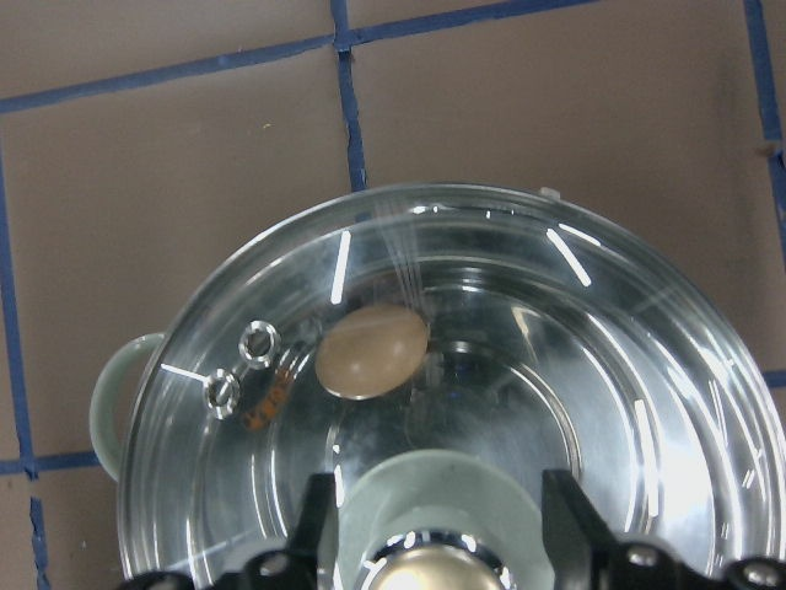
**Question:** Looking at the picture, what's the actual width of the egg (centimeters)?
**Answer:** approx. 5.8cm

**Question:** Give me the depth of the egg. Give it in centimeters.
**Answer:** approx. 27.3cm

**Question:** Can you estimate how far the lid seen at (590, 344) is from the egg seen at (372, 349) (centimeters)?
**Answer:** approx. 10.0cm

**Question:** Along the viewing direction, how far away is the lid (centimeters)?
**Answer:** approx. 25.7cm

